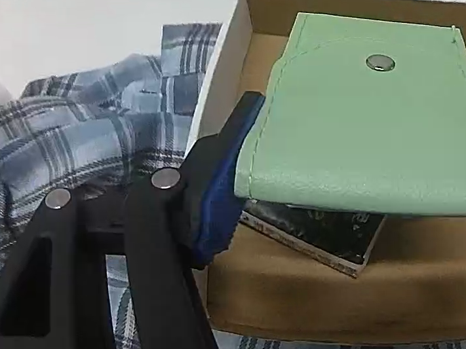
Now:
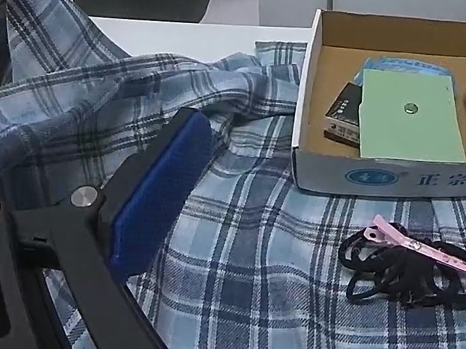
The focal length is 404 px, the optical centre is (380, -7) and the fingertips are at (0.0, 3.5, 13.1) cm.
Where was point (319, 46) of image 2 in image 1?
[245, 38]
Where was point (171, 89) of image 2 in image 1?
[17, 168]
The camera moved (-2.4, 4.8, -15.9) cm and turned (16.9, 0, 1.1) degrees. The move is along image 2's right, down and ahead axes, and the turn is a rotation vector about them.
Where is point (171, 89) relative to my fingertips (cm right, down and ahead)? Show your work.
In image 1: (17, 168)
Lens distortion: too large to triangulate
Depth ~ 24.3 cm
Right of the camera ~ -14.3 cm
Down from the camera ~ 6.6 cm
From the fingertips = (right, down, depth) - fingertips = (-14.3, 6.6, 24.3) - (0.0, 3.5, 13.1) = (-14.3, 3.1, 11.2) cm
Would closing now pinch that exact spot? no
